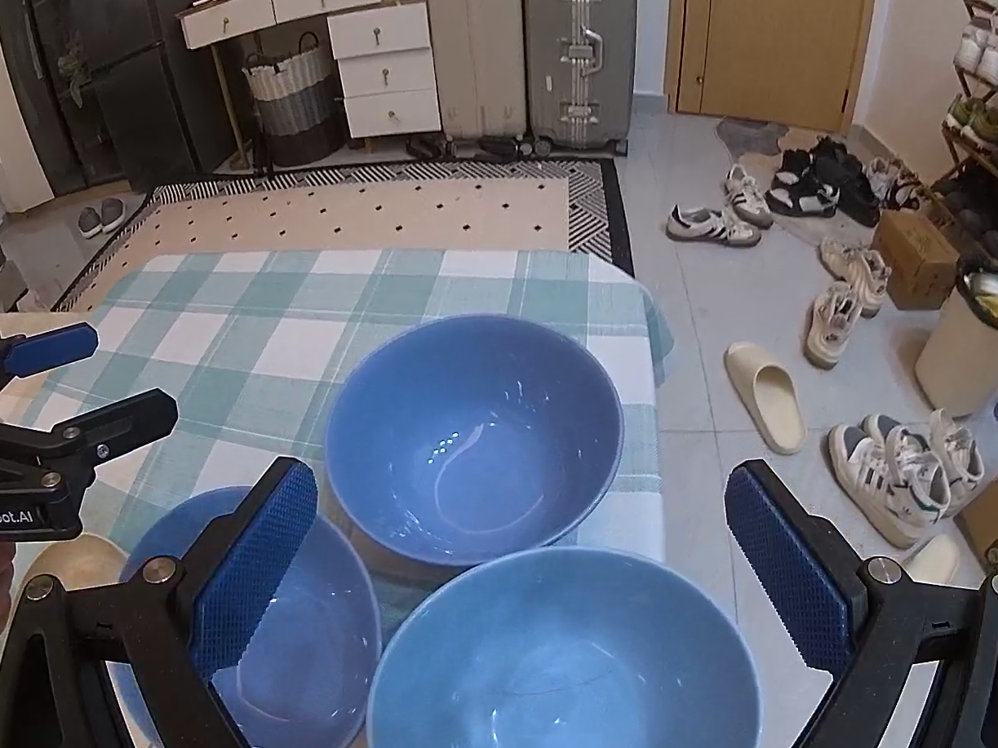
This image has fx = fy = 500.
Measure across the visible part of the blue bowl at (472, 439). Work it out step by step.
Physical size ≈ 19.4 cm
Opposite edges: (329, 479), (618, 396)
Size in pixels = √((618 − 329)² + (479 − 396)²) = 301 px
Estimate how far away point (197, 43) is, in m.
1.548
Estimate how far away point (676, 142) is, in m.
1.980
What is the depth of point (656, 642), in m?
0.240
